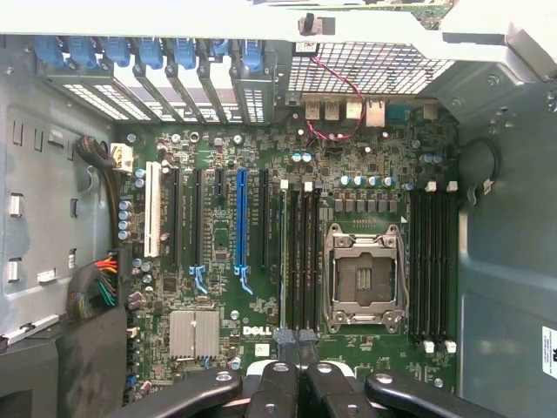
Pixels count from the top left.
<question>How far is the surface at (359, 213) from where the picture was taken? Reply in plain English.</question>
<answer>From the viewpoint of this photo, the surface at (359, 213) is 13.0 inches away.</answer>
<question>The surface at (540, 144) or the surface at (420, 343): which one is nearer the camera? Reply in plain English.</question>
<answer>The nearer to the camera, of the surface at (540, 144) and the surface at (420, 343), is the surface at (540, 144).</answer>
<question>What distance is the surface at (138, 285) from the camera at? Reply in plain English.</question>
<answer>The surface at (138, 285) has a depth from the camera of 12.7 inches.</answer>
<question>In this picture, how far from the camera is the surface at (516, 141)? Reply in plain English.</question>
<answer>The surface at (516, 141) lies at roughly 10.1 inches from the camera.</answer>
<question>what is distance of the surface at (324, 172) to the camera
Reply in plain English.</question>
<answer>The distance from the camera to the surface at (324, 172) is 13.0 inches.</answer>
